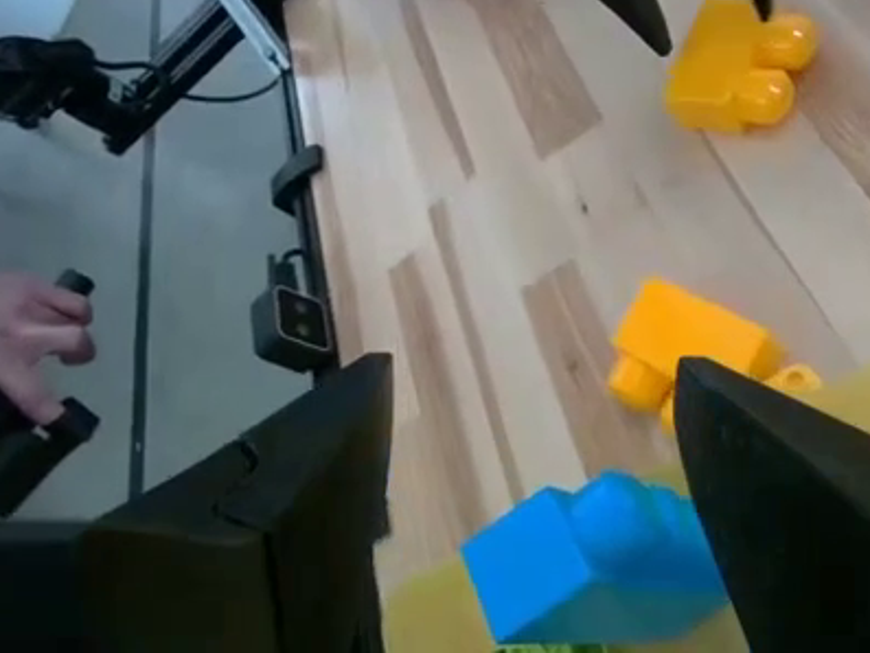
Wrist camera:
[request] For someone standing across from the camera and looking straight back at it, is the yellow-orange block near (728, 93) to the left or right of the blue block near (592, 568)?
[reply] left
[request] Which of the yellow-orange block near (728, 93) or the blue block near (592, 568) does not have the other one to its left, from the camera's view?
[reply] the blue block
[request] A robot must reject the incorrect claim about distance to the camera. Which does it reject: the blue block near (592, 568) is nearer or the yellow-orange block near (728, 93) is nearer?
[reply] the yellow-orange block is nearer
